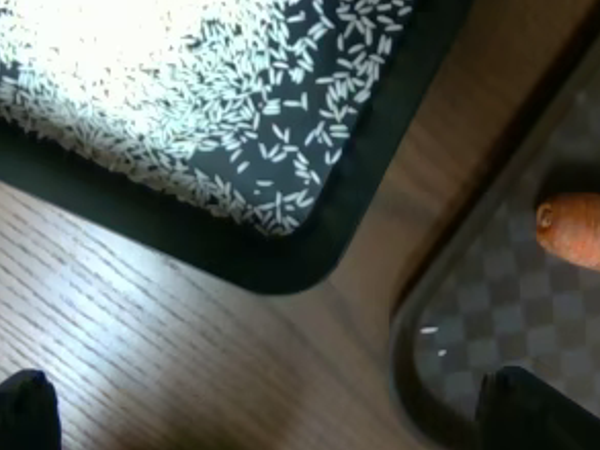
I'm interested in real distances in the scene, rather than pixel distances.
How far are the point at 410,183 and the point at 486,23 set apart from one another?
68mm

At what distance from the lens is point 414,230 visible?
276 mm

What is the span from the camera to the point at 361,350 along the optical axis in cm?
28.9

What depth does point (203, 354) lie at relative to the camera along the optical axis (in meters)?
0.287

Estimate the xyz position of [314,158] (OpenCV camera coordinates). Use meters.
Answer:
(0.005, -0.026, 0.262)

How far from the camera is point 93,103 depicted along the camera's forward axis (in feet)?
0.830

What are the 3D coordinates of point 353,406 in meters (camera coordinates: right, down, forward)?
(0.022, 0.077, 0.295)

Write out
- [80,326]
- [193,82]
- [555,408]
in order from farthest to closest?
1. [80,326]
2. [193,82]
3. [555,408]

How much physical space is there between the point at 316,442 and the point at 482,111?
0.518 ft

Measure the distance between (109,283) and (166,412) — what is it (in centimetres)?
6.3

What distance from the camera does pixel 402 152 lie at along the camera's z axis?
267 mm

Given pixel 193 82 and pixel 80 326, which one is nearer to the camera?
pixel 193 82

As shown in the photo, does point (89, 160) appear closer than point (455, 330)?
Yes

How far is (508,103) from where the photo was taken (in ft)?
0.863

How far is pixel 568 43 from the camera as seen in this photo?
0.258 metres

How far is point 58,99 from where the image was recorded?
0.252m

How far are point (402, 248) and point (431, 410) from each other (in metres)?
0.072

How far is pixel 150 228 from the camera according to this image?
0.245 metres

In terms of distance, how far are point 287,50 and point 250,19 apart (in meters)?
0.018

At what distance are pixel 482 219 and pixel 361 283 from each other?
0.181 feet

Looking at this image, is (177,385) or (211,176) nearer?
(211,176)

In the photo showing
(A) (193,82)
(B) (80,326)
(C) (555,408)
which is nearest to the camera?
(C) (555,408)

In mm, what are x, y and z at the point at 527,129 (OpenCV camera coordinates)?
(89, -38, 265)
